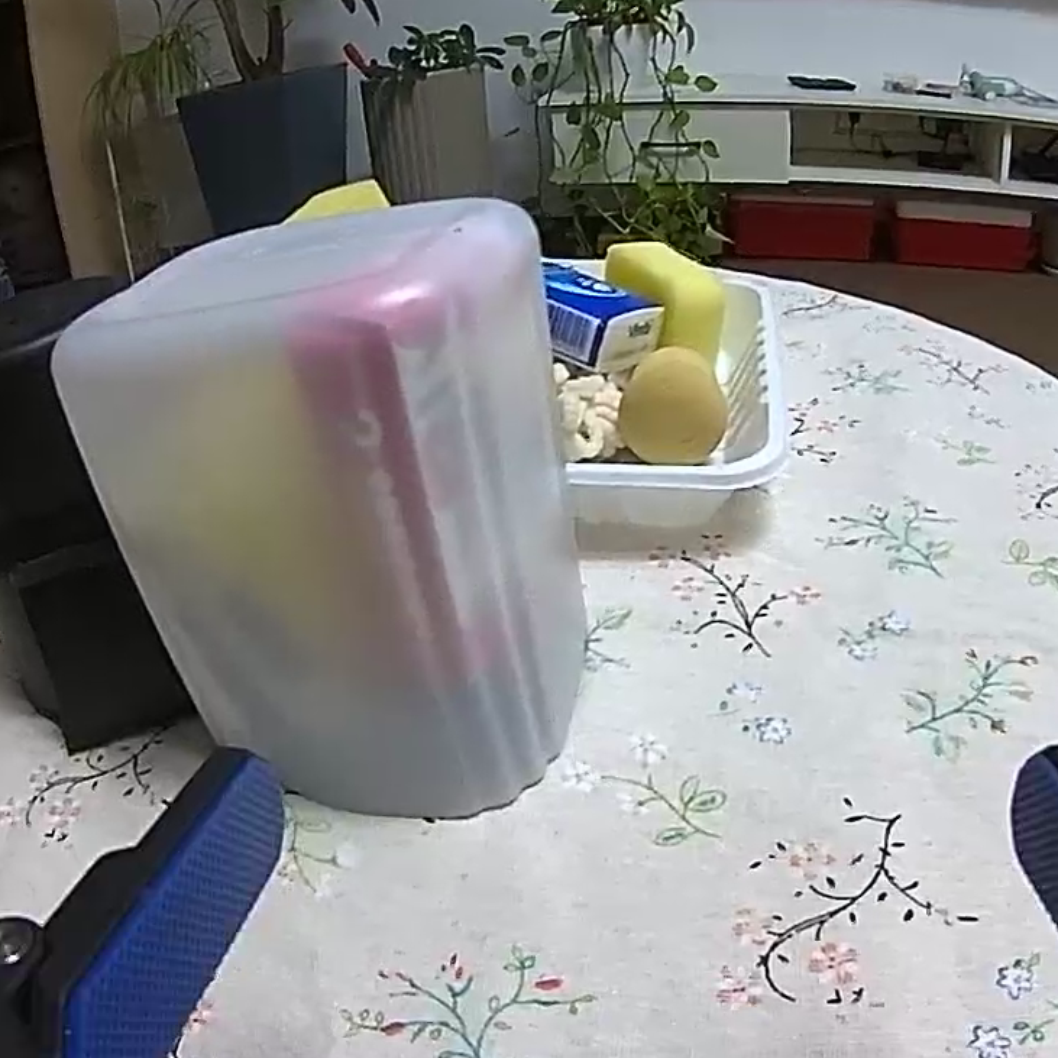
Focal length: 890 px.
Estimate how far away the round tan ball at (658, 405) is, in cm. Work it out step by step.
Actual span ≈ 3.9 cm
Edge pixels: (620, 405), (727, 405)
Apparent span = 727 − 620 = 107 px
Distance = focal length × actual span / apparent span = 890 × 3.9 / 107 = 32.4 cm
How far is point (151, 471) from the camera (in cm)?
16.5
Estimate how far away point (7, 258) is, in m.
2.084
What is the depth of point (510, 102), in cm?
191.5
